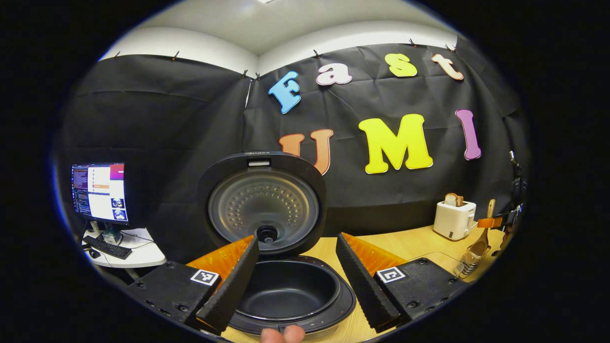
The scene depth at the surface at <289, 160> is 214 millimeters.
Of the two, the surface at <289, 188> and the surface at <335, 67>, the farther is the surface at <335, 67>.
The segment joining the surface at <289, 188> and the surface at <250, 186> has a length of 60 millimeters.
The direct distance between the surface at <335, 67> and the surface at <305, 71> works out to 205 millimeters.
Of the surface at <219, 224> and the surface at <305, 71>, the camera is closer to the surface at <219, 224>.
Of the surface at <250, 186> and the surface at <251, 80>, the camera is farther from the surface at <251, 80>.
